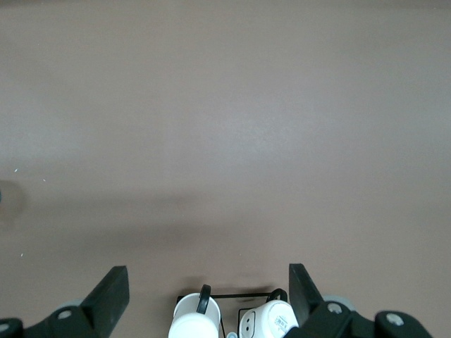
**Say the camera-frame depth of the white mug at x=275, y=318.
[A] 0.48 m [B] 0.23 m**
A

